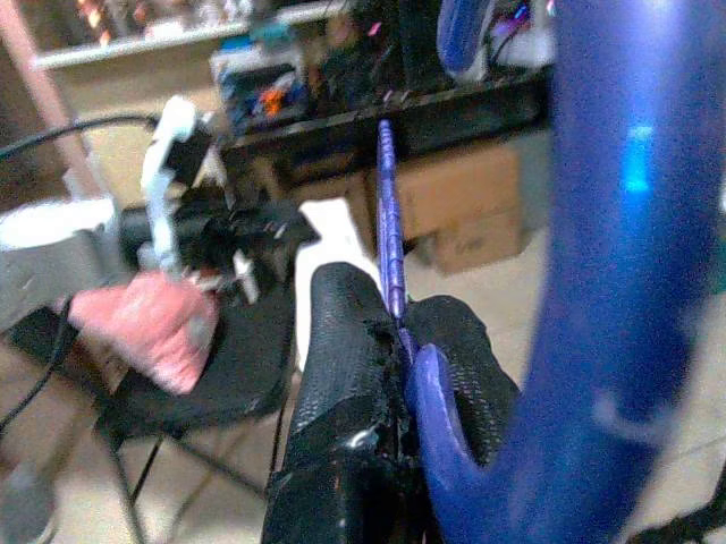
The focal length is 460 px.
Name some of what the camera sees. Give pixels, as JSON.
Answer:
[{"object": "purple hanger", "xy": [613, 227]}]

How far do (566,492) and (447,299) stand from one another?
4.4cm

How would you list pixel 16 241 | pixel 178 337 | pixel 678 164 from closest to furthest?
pixel 678 164 → pixel 16 241 → pixel 178 337

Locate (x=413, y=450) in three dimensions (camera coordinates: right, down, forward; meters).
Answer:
(0.007, 0.025, 0.062)

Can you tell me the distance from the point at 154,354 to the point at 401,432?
0.856 m

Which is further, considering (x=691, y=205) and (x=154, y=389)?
(x=154, y=389)

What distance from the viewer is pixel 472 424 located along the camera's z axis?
0.204 ft

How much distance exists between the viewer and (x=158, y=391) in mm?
906

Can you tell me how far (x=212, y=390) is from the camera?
884 mm

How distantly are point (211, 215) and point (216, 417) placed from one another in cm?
63.2

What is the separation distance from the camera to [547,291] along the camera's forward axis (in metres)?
0.057

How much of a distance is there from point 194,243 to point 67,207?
91 mm

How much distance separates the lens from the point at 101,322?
0.750 m

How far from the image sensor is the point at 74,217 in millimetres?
306

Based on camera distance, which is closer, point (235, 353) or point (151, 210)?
point (151, 210)

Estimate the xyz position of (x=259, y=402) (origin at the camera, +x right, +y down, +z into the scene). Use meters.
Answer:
(-0.193, 0.254, 0.854)

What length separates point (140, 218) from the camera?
1.046ft

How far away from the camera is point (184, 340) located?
853 mm
